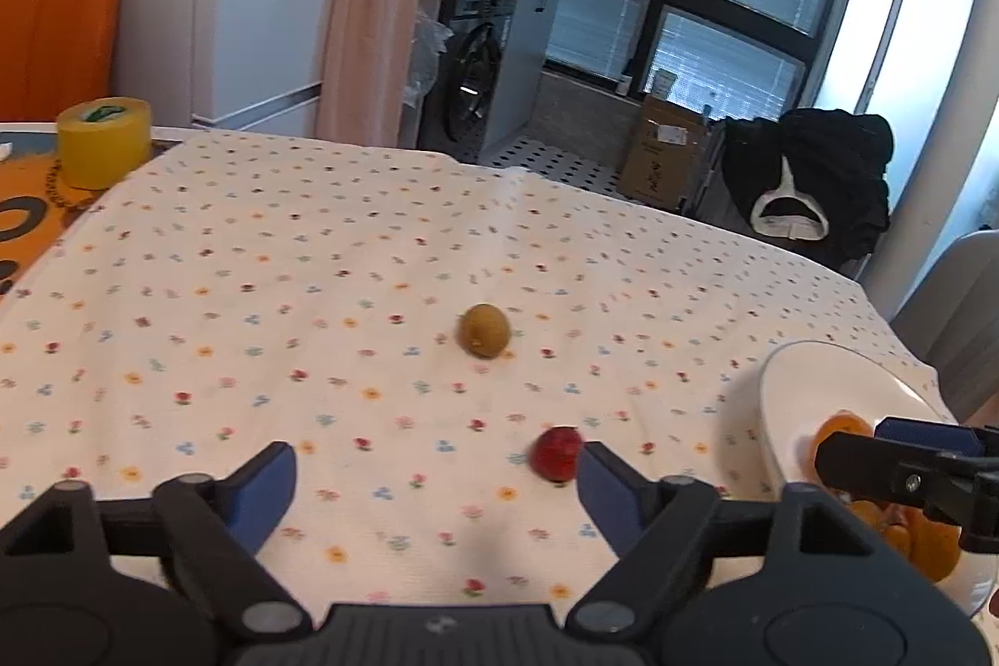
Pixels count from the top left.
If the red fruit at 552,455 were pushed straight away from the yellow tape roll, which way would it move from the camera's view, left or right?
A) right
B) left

A

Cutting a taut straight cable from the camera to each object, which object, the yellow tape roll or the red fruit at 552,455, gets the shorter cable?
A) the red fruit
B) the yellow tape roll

A

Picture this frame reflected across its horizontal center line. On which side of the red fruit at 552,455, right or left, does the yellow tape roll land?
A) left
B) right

A

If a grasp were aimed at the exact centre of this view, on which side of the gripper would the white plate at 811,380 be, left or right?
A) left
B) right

B

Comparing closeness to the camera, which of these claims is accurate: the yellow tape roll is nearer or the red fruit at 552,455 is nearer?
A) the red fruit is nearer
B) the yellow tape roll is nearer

A

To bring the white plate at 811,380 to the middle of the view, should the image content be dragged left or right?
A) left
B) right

A

